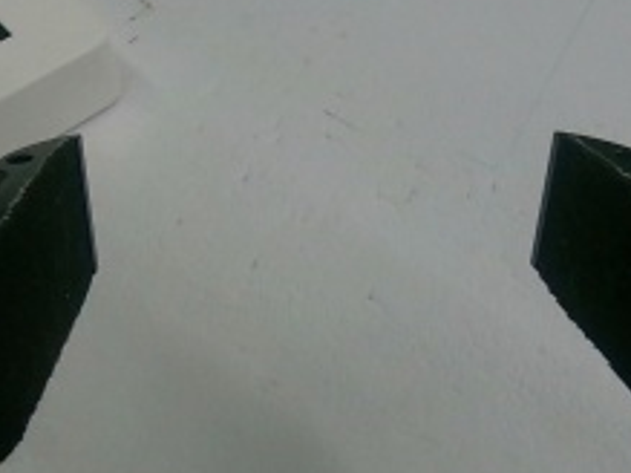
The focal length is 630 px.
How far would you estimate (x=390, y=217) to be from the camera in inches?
8.48

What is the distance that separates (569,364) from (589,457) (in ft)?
0.086

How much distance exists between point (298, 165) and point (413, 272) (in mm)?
55

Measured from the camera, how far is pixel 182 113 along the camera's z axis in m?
0.227

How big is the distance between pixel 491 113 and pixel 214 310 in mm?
130

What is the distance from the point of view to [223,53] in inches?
9.61

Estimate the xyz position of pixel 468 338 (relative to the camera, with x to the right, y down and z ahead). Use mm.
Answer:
(46, 31, 197)

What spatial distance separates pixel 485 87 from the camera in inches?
9.77

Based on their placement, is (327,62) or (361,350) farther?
(327,62)

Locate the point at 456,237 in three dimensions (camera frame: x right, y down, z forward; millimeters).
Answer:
(47, 0, 214)

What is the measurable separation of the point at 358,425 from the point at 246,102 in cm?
12.2

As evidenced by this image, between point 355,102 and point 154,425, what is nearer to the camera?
point 154,425

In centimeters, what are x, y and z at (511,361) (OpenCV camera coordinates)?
(5.8, 3.7, 19.5)

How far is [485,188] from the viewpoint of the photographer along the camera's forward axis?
0.738 ft

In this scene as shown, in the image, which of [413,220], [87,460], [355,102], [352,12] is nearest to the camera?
[87,460]

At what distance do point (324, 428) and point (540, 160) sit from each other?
0.413ft

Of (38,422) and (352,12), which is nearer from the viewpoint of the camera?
(38,422)

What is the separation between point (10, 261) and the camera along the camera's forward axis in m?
0.081

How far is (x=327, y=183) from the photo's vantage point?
0.219 m

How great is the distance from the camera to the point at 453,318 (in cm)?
20.0

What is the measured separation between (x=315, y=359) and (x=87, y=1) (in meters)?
0.177

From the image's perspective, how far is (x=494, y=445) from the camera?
7.19 inches

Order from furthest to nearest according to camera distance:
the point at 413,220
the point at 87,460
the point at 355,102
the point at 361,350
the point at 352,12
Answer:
the point at 352,12
the point at 355,102
the point at 413,220
the point at 361,350
the point at 87,460
